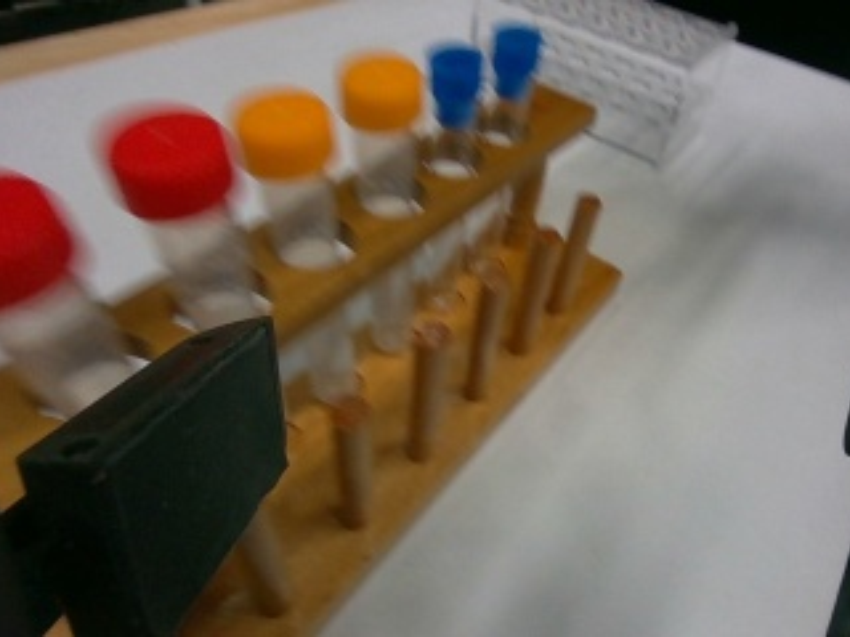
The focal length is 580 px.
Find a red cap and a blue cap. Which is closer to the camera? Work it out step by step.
Red cap: pixel (11, 248), depth ~ 8.3 cm
Blue cap: pixel (458, 59), depth ~ 16.3 cm
Depths: 8.3 < 16.3
Answer: red cap
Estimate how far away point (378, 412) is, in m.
0.20
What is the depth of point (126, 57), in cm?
38.7
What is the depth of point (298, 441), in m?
0.19
